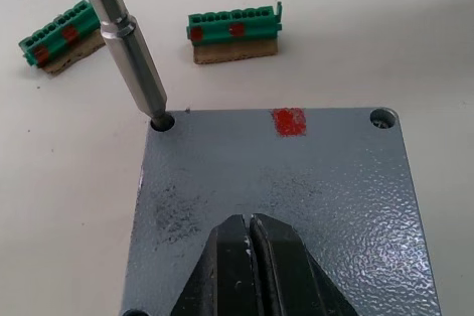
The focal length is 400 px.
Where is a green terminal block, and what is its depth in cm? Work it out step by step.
Position in the image: (71, 26)
Edge pixels: (51, 22), (68, 47)
Size in the image = √((68 - 51)² + (47 - 22)²) = 30 px
Real size ≈ 1.4 cm
Depth = focal length · real size / size in the image = 400 · 1.4 / 30 = 18.7 cm
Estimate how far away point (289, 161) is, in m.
0.109
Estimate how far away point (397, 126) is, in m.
0.112
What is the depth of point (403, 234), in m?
0.097
